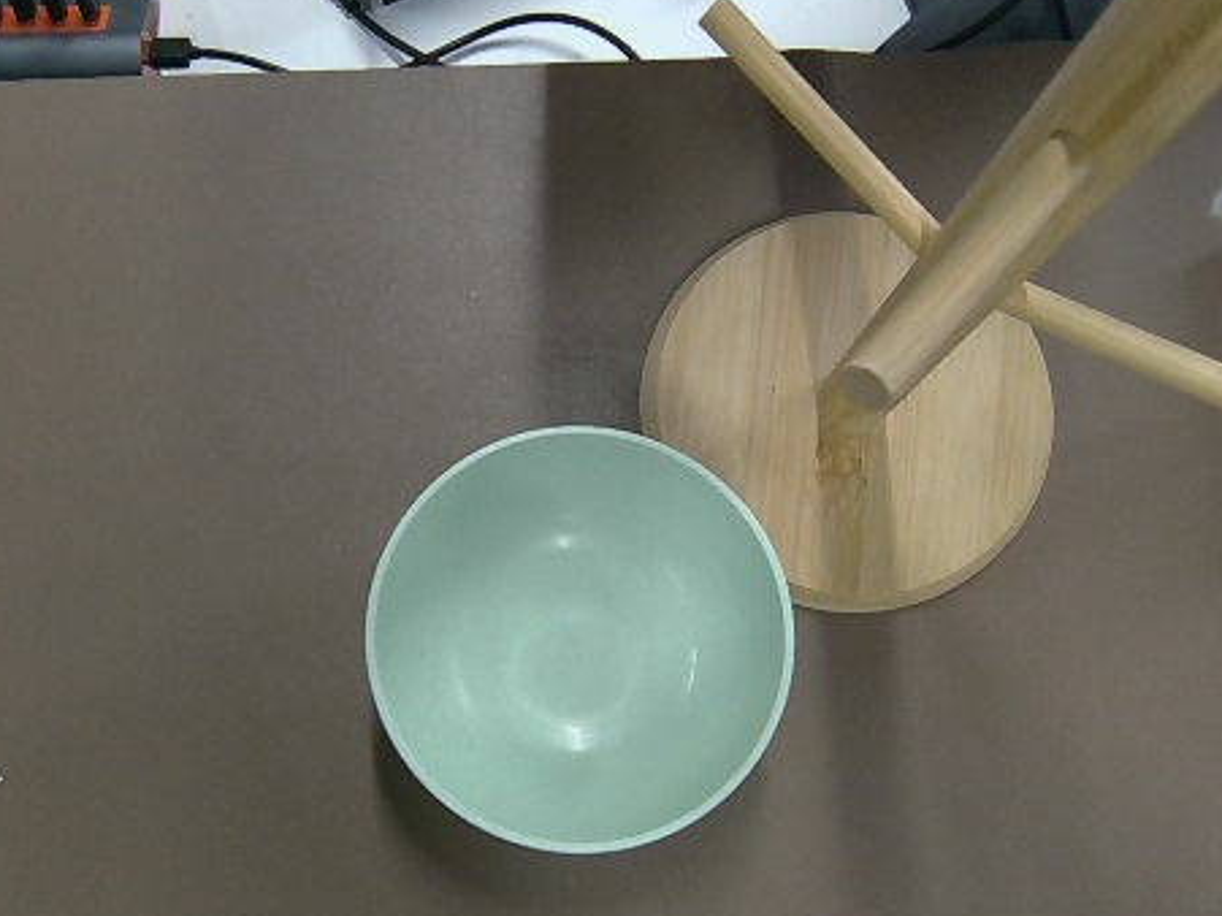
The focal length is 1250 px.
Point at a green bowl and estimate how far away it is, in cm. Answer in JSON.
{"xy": [581, 638], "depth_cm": 44.0}
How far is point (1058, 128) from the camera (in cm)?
24.5
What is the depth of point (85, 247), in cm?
47.9
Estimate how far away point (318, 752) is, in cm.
44.2
